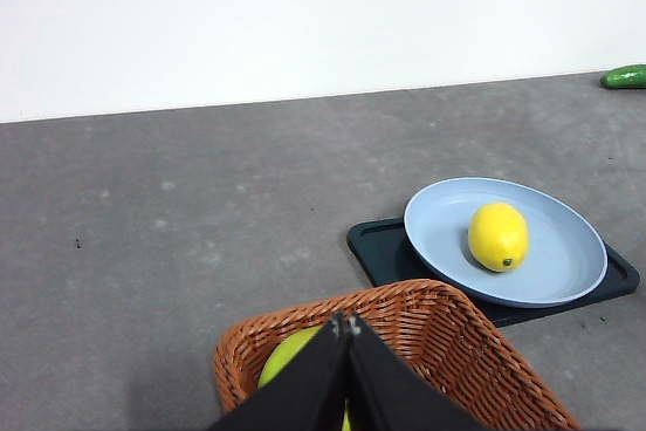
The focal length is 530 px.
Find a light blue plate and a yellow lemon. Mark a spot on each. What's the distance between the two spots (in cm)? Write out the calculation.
Light blue plate: pixel (559, 271), depth ≈ 54.0 cm
Yellow lemon: pixel (500, 235), depth ≈ 49.8 cm
Gap across the image ≈ 8.1 cm
Depth gap = 54.0 − 49.8 = 4.2 cm
Total distance = √(gap across the image² + depth gap²) = √(8.1² + 4.2²) = 9.1 cm
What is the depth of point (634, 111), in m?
0.92
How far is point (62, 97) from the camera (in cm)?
69.4
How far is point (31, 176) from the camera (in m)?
0.59
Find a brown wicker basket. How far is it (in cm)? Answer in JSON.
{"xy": [454, 341], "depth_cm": 40.8}
